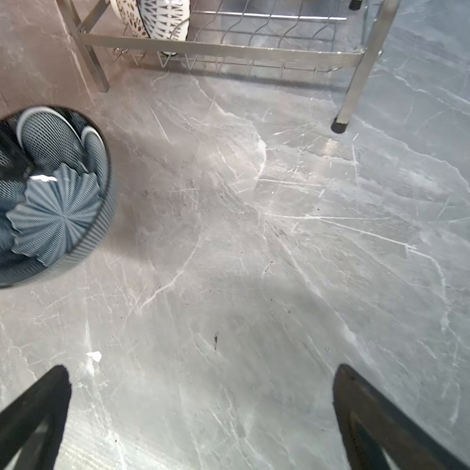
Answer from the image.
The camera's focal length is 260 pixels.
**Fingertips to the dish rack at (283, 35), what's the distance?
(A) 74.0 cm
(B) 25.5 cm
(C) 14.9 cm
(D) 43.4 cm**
(D) 43.4 cm

